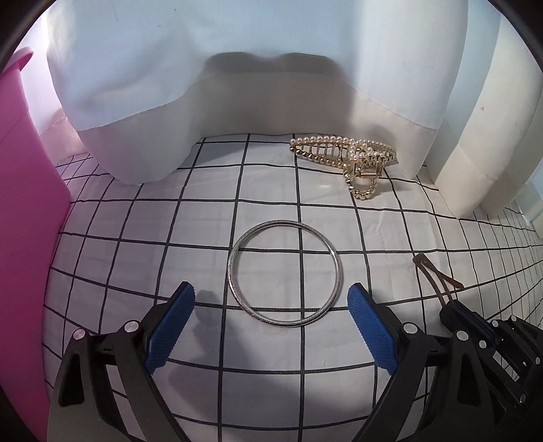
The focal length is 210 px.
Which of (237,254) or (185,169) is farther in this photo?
(185,169)

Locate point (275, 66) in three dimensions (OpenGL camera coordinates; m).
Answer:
(0.003, 0.148, -0.150)

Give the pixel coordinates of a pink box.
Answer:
(24, 217)

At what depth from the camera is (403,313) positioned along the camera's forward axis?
4.53 inches

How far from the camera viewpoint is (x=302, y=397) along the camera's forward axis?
9.0 cm

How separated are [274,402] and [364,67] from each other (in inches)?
9.45

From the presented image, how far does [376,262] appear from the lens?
0.135m

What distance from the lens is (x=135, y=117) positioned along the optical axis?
0.382 ft

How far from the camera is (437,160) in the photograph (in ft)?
0.576

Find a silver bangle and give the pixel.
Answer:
(284, 273)

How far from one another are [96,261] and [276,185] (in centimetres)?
16.4

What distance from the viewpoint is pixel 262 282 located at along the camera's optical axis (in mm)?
126

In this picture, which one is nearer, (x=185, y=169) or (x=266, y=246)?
(x=266, y=246)

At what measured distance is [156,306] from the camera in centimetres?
8.1

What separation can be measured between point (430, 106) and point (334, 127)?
0.362 feet

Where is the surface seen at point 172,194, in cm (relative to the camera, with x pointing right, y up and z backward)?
(-8.2, 2.7, -15.8)

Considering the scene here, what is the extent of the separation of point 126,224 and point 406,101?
0.799ft

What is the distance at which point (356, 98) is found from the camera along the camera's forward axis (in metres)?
0.151

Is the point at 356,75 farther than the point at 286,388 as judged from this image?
Yes
